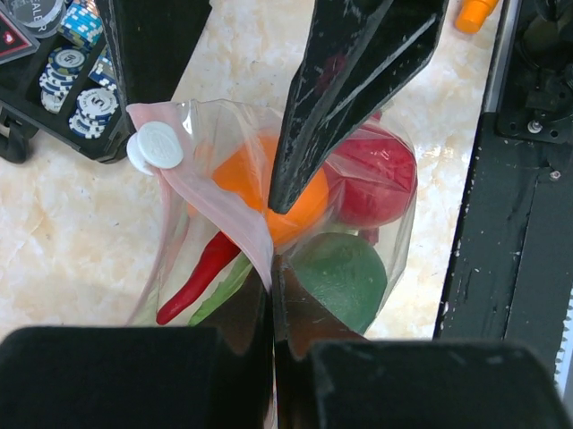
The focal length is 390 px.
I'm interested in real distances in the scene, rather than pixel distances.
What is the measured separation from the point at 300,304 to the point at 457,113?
15.10 inches

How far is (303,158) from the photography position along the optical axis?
0.123 m

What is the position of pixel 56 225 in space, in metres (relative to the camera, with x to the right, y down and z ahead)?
(-0.263, 0.013, 0.432)

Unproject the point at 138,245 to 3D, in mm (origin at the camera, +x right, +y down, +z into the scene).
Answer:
(-166, 34, 425)

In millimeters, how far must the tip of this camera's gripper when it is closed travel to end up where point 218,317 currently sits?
63

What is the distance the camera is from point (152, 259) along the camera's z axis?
0.423 metres

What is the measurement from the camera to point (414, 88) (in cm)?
41.5

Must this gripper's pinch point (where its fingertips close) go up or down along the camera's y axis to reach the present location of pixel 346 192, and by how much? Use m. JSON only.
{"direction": "up", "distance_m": 0.033}

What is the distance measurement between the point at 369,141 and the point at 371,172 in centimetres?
2.2

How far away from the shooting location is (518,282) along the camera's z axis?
0.397 m

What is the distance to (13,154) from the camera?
0.415 meters

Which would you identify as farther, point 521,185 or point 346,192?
point 521,185

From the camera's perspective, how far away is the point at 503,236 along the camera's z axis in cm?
40.2

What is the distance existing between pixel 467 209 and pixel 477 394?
41.2 centimetres

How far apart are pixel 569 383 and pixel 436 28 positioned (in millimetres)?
425

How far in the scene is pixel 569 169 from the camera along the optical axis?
1.304 feet

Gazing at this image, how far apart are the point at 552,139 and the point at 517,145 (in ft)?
0.101

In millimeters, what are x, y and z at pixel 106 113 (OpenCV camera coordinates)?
(-180, -100, 377)

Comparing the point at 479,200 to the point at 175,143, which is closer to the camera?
the point at 175,143

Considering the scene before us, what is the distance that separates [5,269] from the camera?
1.422ft

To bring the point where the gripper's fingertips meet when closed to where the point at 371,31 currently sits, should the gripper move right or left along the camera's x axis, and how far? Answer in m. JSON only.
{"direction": "right", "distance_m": 0.026}

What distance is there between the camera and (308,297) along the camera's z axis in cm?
10.2

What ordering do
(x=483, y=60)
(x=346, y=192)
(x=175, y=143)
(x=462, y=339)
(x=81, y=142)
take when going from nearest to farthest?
(x=462, y=339)
(x=175, y=143)
(x=346, y=192)
(x=81, y=142)
(x=483, y=60)

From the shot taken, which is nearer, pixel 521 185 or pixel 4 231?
pixel 521 185

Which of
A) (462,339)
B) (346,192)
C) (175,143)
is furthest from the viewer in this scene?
(346,192)

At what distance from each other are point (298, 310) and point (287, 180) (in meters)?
0.048

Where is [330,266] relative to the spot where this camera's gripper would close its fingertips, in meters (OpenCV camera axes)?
(0.030, 0.010, 0.067)
